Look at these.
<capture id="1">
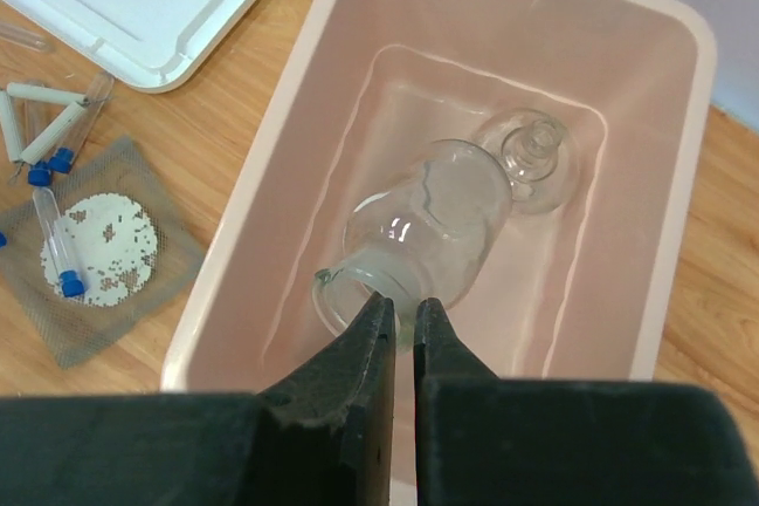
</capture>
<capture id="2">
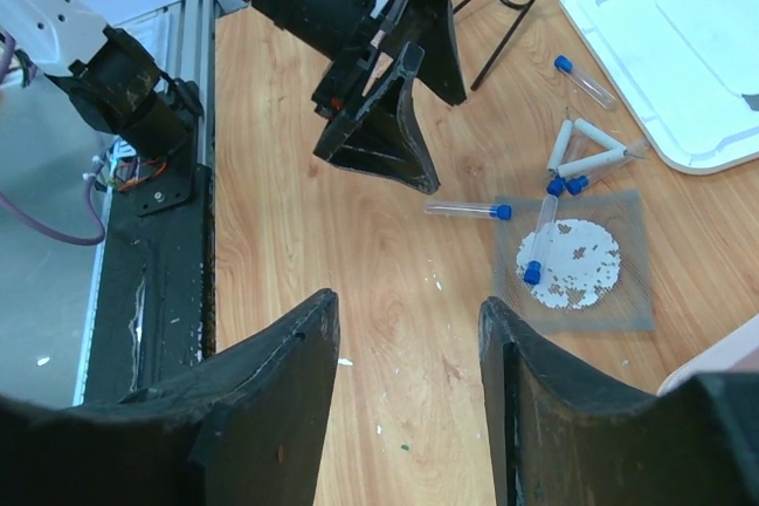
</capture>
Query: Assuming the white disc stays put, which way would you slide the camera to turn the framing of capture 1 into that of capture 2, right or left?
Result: Left.
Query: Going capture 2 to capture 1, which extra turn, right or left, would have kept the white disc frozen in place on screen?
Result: Left.
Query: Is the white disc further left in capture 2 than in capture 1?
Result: No.
